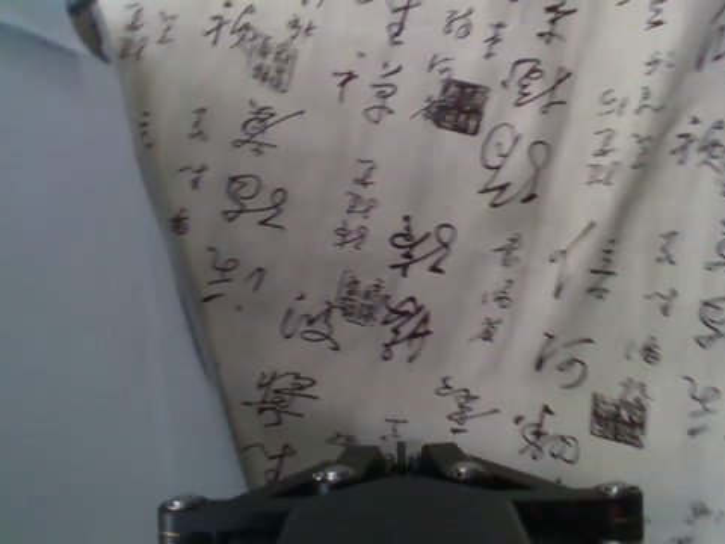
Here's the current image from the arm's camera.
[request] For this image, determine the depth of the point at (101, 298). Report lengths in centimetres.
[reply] Close to 31.2 cm.
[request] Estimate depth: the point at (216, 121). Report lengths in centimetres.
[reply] The camera is 42.9 cm from the point at (216, 121).
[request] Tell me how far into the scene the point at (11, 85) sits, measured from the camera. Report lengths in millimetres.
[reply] That's 293 mm.
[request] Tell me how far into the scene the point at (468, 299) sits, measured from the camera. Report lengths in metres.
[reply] It's 0.413 m away.
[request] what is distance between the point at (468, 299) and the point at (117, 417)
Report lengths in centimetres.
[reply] The distance is about 20.7 cm.
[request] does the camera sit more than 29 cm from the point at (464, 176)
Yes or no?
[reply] yes
